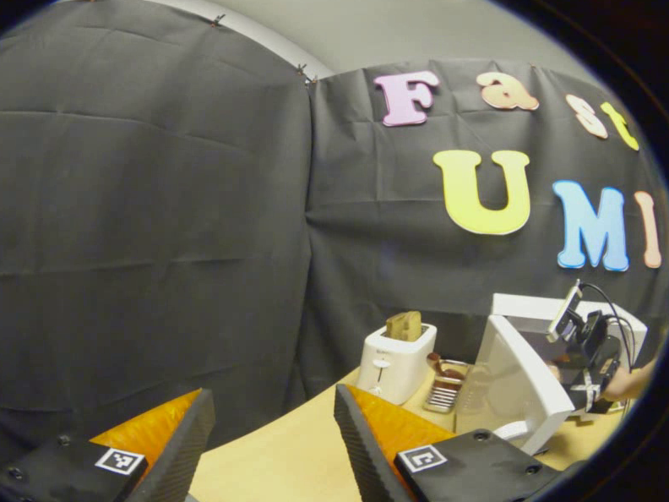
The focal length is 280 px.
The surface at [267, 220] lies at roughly 0.864 meters from the camera.
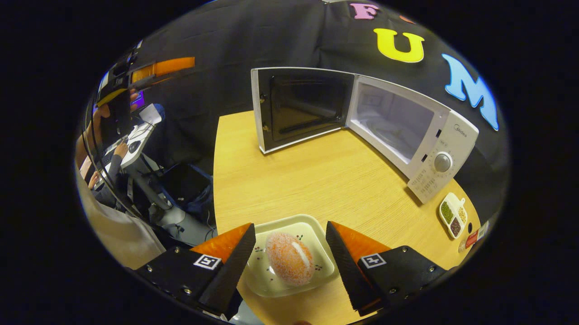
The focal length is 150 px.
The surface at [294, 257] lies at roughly 0.145 meters from the camera.
